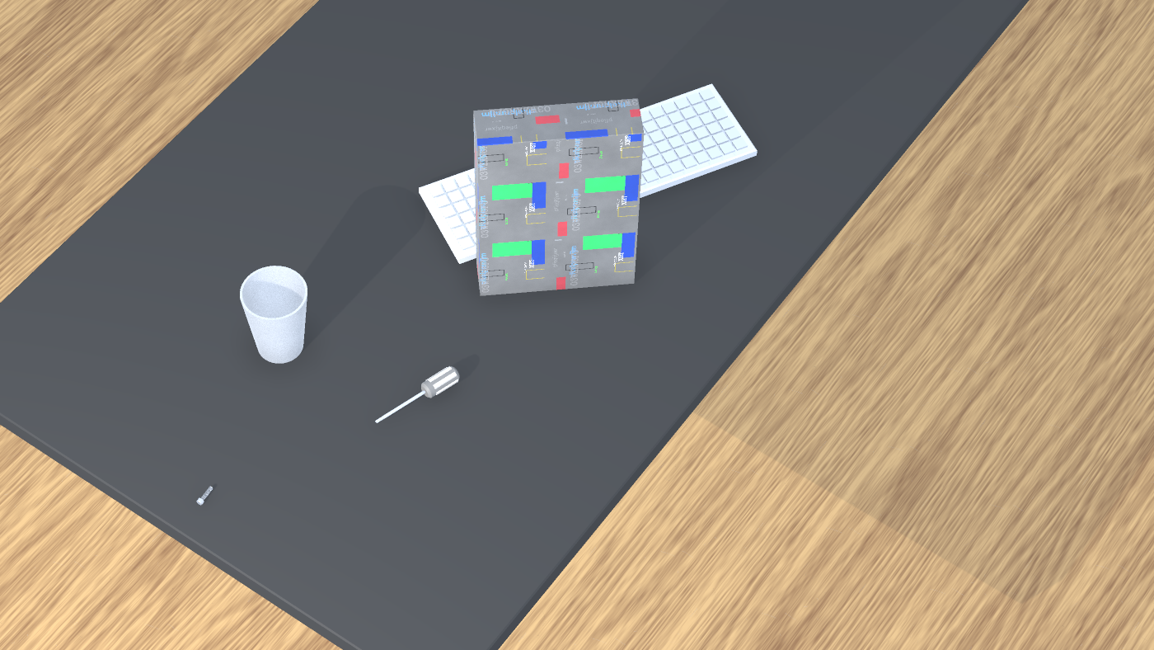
1. Q: distance between the screwdriver at [431, 387] and the box at [557, 195]? (Unit: meters) A rough figure will do.
0.3 metres.
2. How far is pixel [221, 126] from the cup at [276, 312]? (Unit: meters) A rough figure will do.
0.3 metres.
3. how far away is the box at [557, 195] from the camera in this shot
(Unit: meters) A rough figure will do.
3.0 metres.
